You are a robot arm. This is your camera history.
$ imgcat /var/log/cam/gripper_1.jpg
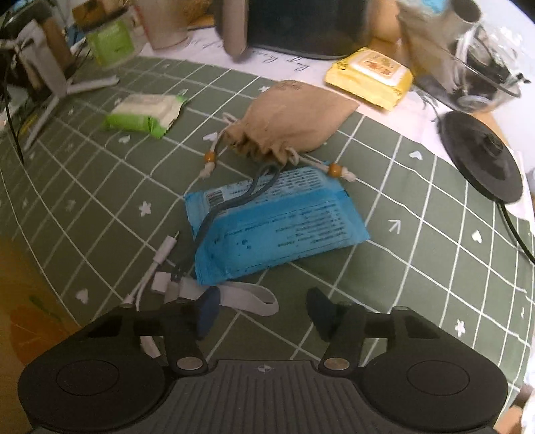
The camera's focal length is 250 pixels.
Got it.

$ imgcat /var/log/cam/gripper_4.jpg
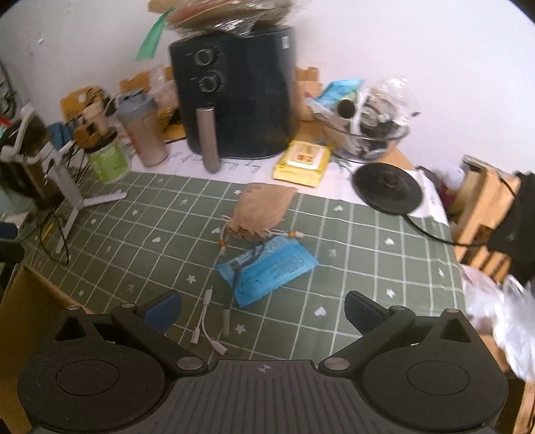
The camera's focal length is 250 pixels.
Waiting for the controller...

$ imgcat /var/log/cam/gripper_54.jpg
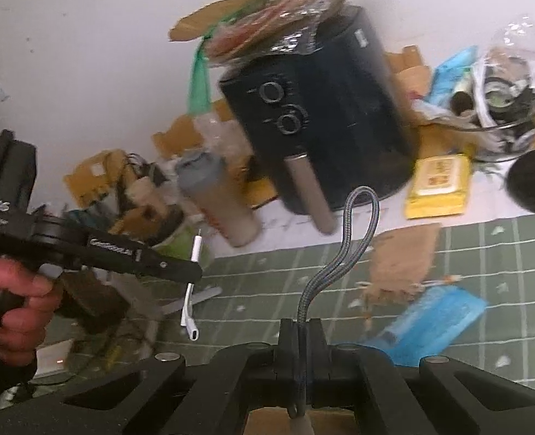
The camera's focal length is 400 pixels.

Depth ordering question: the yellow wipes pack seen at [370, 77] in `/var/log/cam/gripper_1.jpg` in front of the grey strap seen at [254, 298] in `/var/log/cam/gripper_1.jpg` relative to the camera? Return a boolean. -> False
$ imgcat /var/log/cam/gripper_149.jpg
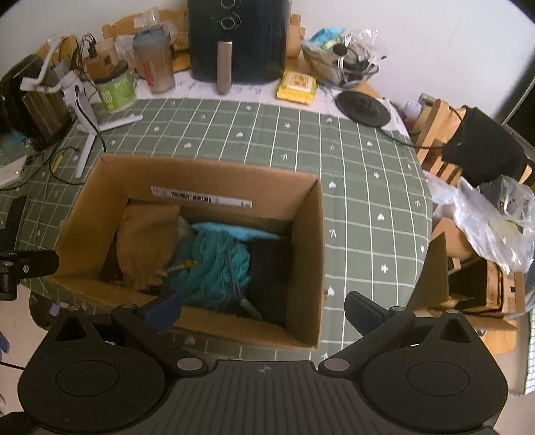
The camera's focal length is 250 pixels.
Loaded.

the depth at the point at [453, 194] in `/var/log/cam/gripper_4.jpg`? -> 24.0 inches
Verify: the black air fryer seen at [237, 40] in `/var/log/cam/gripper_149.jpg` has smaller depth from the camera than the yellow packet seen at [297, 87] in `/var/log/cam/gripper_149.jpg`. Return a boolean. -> True
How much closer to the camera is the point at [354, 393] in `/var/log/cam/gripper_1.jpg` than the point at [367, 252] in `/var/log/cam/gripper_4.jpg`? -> 12.9 inches
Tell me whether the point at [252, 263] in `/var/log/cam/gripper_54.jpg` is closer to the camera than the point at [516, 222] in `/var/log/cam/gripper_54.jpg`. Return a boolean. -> False
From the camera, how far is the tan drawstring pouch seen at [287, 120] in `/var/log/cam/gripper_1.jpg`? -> 8.5 inches
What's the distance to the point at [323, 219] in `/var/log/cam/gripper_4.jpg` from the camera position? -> 16.6 inches
